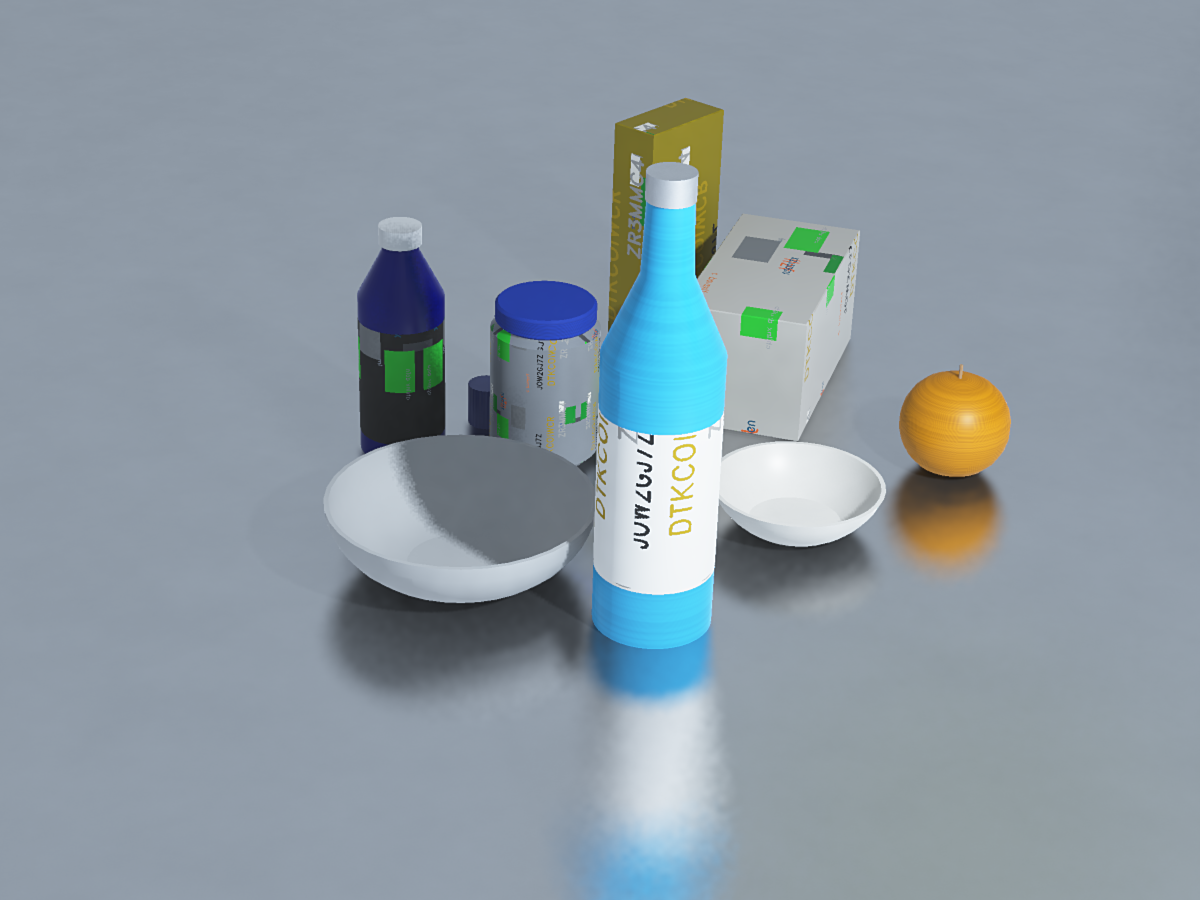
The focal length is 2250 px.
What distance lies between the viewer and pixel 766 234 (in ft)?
5.723

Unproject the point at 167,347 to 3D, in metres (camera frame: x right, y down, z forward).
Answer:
(-0.337, -0.080, 1.753)

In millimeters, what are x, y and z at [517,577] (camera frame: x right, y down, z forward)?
(-51, 79, 1391)

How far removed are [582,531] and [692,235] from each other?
222mm

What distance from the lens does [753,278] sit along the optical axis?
166.9 cm

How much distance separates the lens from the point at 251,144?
214.8 cm

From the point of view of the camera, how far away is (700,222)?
5.819 ft

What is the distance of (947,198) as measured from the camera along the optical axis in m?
2.078

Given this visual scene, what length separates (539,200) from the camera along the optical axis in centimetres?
204.4

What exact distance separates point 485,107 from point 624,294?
55.4cm

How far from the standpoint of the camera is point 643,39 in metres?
2.467

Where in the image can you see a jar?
[546,368]

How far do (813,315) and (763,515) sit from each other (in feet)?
0.549

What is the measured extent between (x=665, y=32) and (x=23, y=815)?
1.475 meters

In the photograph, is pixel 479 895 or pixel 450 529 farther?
pixel 450 529

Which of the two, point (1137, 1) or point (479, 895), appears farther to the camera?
point (1137, 1)

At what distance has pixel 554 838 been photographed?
4.028 ft

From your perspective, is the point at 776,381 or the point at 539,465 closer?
the point at 539,465
